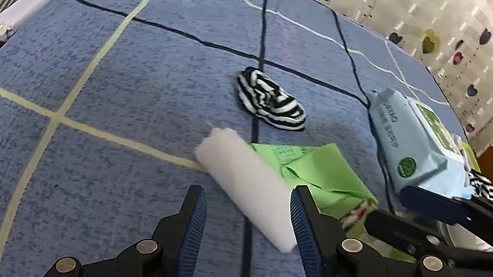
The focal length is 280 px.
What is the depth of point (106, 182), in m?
0.170
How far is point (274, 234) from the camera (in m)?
0.181
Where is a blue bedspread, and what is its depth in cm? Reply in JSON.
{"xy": [63, 151], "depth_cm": 16.8}
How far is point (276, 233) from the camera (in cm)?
18.1
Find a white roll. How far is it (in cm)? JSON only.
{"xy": [259, 191], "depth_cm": 18.9}
